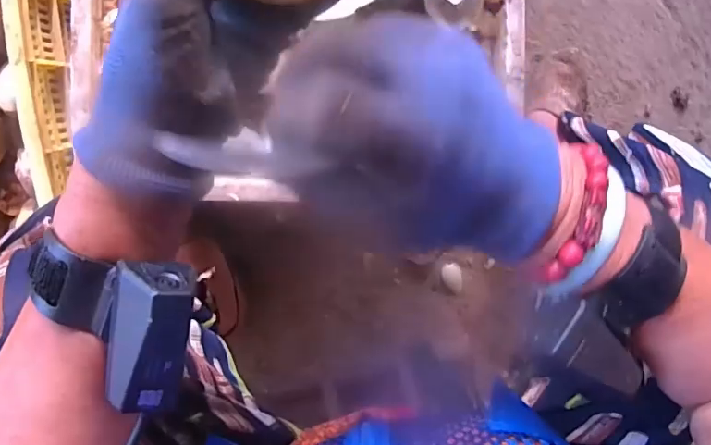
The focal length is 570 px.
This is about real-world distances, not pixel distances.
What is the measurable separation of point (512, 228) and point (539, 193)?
0.061 feet

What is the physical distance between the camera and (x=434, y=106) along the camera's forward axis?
0.660 ft

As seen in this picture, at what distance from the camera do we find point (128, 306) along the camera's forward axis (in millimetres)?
210

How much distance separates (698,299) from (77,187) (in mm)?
301

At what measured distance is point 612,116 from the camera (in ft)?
2.528

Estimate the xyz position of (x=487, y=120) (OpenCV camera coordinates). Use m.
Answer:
(0.051, -0.039, 0.214)

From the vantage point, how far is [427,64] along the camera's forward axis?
0.207 meters

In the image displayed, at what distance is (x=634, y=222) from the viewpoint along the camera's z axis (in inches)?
9.97

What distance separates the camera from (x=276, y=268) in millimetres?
710

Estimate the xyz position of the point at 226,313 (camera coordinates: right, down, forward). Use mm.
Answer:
(-141, 102, 613)

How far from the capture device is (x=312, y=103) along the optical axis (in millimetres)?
186

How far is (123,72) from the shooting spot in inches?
8.24

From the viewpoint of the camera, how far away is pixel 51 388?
0.232 m

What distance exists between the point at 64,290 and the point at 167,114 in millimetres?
91

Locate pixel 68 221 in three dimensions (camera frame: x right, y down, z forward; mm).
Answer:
(-126, 2, 230)
